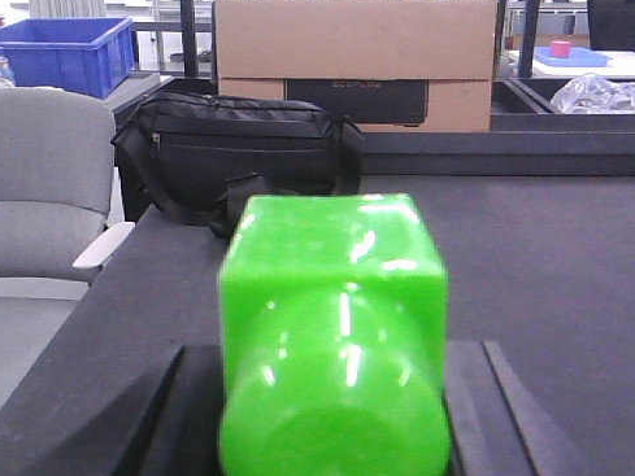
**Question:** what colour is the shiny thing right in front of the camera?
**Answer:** bright green

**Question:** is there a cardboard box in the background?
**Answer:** yes, there is

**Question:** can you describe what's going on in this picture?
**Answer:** a shiny green object fills the middle foreground, between blurry dark gripper fingers, over a dark grey surface. behind it are a black bag and a big cardboard box, with a grey chair on the left. a blue bin and some clear plastic wrapping can be seen further back.

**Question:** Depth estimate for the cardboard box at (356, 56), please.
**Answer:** 100.1 cm

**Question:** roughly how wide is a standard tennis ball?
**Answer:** a tennis ball is about 6.7 cm across.

